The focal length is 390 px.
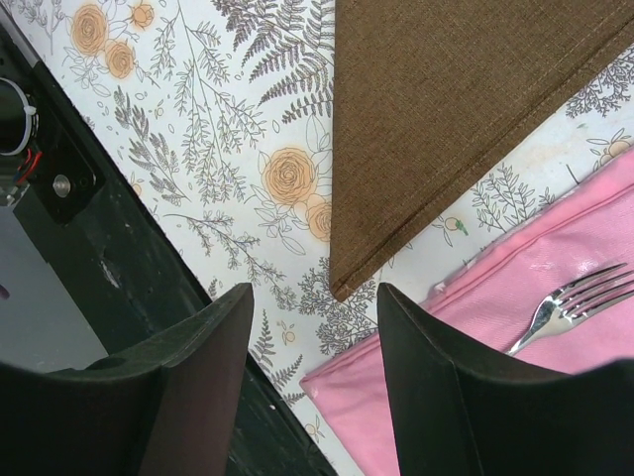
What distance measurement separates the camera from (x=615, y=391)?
0.115ft

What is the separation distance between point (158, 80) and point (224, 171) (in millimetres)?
90

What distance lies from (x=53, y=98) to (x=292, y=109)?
0.767 ft

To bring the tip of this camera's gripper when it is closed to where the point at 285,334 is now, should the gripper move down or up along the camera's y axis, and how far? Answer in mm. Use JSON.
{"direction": "down", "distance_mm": 49}

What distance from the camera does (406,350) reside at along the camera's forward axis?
0.326ft

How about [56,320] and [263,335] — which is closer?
[263,335]

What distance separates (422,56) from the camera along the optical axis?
0.758ft

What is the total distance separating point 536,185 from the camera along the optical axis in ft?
0.73

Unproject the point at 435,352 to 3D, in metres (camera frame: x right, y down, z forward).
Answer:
(0.025, 0.023, 0.082)

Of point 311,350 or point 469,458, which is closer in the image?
point 469,458

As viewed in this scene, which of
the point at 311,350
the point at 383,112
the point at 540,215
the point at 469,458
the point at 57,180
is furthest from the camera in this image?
the point at 57,180

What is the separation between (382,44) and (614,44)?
0.12 m

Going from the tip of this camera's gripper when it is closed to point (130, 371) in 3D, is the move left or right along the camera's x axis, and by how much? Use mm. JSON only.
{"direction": "left", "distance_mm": 31}

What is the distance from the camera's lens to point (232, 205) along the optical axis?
0.955 feet

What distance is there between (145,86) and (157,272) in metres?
0.15

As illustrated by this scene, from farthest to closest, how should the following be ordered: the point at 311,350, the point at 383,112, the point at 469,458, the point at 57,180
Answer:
the point at 57,180, the point at 311,350, the point at 383,112, the point at 469,458

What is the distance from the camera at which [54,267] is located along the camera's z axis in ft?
1.21

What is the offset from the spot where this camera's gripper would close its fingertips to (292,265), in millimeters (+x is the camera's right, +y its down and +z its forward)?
(-16, -3, 131)

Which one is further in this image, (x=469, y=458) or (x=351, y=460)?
(x=351, y=460)

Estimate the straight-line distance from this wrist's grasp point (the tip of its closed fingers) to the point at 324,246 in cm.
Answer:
12.3

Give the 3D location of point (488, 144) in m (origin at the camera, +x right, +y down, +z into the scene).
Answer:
(0.099, -0.057, 0.224)

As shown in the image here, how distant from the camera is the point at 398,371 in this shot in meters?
0.11

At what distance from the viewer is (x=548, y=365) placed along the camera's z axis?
227mm

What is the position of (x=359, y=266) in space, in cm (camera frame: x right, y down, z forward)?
(2.7, 1.6, 25.7)

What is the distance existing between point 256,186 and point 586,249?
0.21 m

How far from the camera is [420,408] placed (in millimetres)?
87
